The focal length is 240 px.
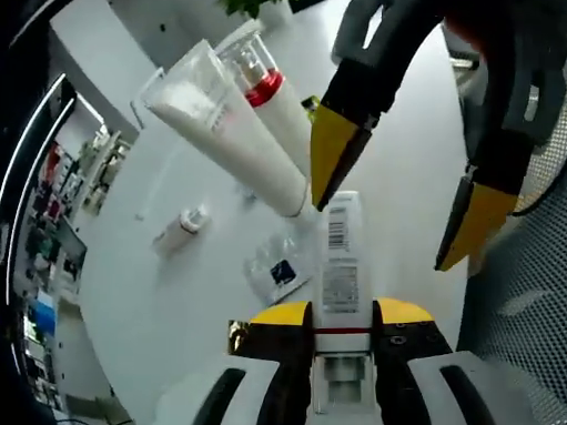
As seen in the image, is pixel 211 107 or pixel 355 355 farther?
pixel 211 107

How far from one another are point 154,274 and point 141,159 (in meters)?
0.513

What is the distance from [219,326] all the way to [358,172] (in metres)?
0.232

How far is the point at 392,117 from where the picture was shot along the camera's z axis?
24.5 cm

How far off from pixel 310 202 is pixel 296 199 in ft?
0.084

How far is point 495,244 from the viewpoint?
133mm

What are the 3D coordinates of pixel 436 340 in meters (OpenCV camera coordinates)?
(0.049, 0.045, 0.059)

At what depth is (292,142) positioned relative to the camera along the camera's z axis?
198 mm

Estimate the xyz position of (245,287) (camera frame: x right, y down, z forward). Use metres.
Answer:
(-0.043, 0.081, 0.244)

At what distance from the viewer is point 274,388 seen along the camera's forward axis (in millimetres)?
51

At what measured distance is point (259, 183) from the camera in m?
0.169

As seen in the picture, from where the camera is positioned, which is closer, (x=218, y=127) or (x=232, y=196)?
(x=218, y=127)

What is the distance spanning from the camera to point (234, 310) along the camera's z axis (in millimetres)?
240

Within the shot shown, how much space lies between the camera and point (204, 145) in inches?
5.17

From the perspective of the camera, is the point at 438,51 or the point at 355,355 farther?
the point at 438,51

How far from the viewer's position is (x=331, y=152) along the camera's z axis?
9.3 cm

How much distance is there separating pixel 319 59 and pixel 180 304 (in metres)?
0.498

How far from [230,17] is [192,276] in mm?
2639

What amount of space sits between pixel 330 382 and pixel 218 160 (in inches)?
5.36

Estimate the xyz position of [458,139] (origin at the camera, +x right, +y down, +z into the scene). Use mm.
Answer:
(180, -77, 187)

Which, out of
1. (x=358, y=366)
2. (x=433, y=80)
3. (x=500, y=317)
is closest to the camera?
(x=358, y=366)

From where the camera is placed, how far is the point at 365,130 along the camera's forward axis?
8.5 cm

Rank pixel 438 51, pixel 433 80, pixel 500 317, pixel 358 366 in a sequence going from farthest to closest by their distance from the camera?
pixel 438 51
pixel 433 80
pixel 500 317
pixel 358 366
